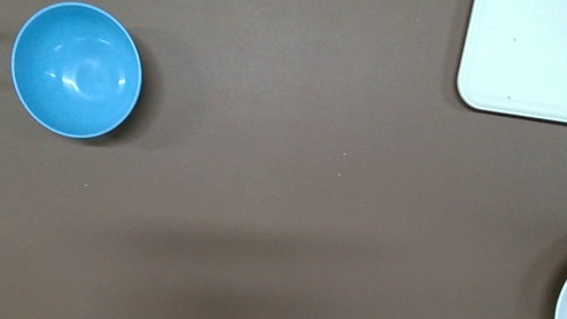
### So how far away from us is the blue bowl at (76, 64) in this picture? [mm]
approximately 492 mm

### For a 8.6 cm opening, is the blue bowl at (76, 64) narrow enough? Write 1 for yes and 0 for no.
0

